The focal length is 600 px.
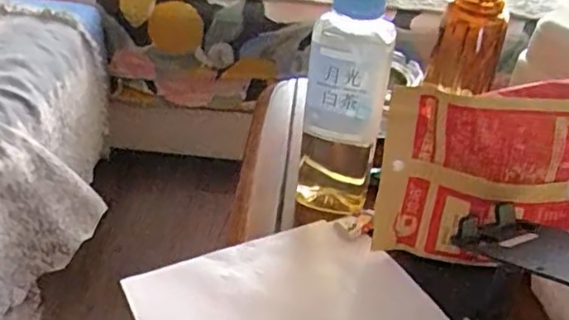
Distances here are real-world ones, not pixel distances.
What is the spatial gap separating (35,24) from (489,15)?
64.5cm

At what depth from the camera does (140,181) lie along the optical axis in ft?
3.330

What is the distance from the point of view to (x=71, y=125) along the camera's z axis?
34.23 inches

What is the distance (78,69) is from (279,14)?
14.42 inches

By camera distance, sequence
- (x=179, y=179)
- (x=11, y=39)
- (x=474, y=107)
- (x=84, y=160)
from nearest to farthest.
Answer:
(x=474, y=107) < (x=11, y=39) < (x=84, y=160) < (x=179, y=179)

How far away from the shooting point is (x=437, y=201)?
0.487 metres

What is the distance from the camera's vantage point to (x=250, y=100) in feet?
3.628

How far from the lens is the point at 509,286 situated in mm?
476

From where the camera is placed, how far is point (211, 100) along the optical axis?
1123 millimetres

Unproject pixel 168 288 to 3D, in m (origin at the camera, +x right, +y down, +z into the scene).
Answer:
(-0.089, 0.099, 0.461)

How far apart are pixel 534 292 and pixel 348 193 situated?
0.603ft

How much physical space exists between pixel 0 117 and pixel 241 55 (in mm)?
465

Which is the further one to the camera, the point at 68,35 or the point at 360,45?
the point at 68,35

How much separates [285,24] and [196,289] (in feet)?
2.225

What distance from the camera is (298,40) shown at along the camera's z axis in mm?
1048

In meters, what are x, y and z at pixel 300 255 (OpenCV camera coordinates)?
(0.014, 0.081, 0.502)

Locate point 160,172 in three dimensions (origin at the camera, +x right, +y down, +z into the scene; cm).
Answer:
(-22.3, 2.3, 109.2)

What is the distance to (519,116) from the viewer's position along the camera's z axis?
16.85 inches

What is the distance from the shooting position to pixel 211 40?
3.461ft

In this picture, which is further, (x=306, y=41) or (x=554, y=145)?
(x=306, y=41)

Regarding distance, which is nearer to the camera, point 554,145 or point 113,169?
point 554,145

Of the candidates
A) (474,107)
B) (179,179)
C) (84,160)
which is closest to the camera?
(474,107)

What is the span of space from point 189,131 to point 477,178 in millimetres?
767
